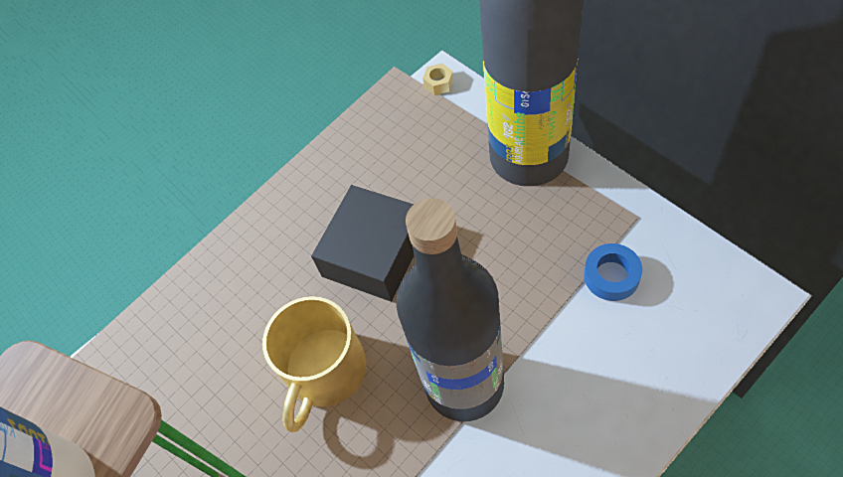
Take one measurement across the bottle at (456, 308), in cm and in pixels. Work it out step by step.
Real size ≈ 7.2 cm
Edge pixels: (398, 313), (498, 306)
Apparent size = √((498 - 398)² + (313 - 306)²) = 100 px
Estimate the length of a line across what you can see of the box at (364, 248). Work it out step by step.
Real size ≈ 10.0 cm
Edge pixels: (351, 286), (384, 195)
Apparent size = √((384 - 351)² + (286 - 195)²) = 97 px
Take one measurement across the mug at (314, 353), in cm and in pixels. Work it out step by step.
Real size ≈ 10.4 cm
Edge pixels: (299, 299), (329, 405)
Apparent size = √((329 - 299)² + (405 - 299)²) = 110 px
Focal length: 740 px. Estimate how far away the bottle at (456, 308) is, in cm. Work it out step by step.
Distance = focal length · real size / apparent size = 740 · 7.2 / 100 = 53.3 cm
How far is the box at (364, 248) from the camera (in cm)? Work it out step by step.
Distance = focal length · real size / apparent size = 740 · 10.0 / 97 = 76.3 cm
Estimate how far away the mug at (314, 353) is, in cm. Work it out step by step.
Distance = focal length · real size / apparent size = 740 · 10.4 / 110 = 70.0 cm
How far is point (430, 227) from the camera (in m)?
0.442
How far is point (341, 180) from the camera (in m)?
0.839
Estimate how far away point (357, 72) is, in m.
1.784
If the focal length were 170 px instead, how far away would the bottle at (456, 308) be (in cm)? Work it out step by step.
Distance = focal length · real size / apparent size = 170 · 7.2 / 100 = 12.2 cm
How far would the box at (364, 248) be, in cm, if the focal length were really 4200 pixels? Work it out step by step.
Distance = focal length · real size / apparent size = 4200 · 10.0 / 97 = 433.0 cm
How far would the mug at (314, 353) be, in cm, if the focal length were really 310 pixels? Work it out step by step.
Distance = focal length · real size / apparent size = 310 · 10.4 / 110 = 29.3 cm
